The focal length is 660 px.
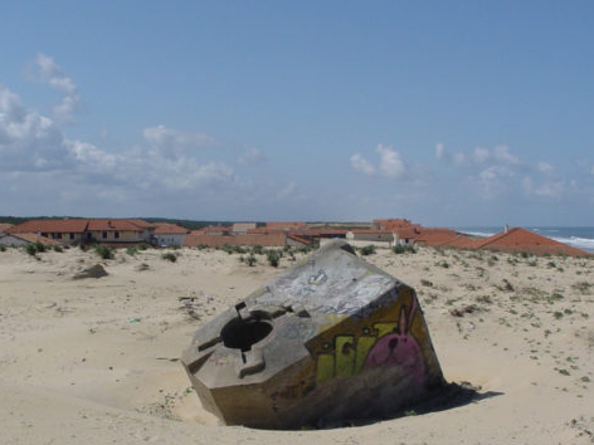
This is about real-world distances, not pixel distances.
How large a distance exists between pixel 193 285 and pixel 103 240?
43.5m

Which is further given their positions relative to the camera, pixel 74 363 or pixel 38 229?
pixel 38 229

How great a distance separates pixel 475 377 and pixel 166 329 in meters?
6.87

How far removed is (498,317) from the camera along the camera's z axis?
14.9m

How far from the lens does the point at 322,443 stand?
280 inches

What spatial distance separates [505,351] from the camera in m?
12.3

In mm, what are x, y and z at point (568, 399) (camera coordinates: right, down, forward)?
(3769, 2459, 9002)

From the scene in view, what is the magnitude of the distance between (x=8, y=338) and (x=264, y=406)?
7910 millimetres

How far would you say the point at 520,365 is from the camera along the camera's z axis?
11.1 metres

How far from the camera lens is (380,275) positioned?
31.8ft

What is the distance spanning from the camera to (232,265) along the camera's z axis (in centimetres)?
2212

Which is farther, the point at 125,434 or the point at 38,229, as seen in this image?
the point at 38,229

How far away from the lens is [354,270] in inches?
394

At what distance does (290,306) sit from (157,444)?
3458 millimetres

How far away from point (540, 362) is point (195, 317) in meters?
7.86

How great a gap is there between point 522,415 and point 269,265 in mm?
14179

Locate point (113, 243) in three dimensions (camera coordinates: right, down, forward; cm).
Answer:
(-1544, 181, 5658)

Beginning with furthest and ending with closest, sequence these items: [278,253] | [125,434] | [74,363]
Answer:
[278,253], [74,363], [125,434]

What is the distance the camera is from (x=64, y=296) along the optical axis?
17.6 m

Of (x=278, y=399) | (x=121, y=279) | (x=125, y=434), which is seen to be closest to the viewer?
(x=125, y=434)

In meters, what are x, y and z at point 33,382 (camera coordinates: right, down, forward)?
(-4.21, 2.57, 10.63)

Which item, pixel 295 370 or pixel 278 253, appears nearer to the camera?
pixel 295 370

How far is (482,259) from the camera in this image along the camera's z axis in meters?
24.1
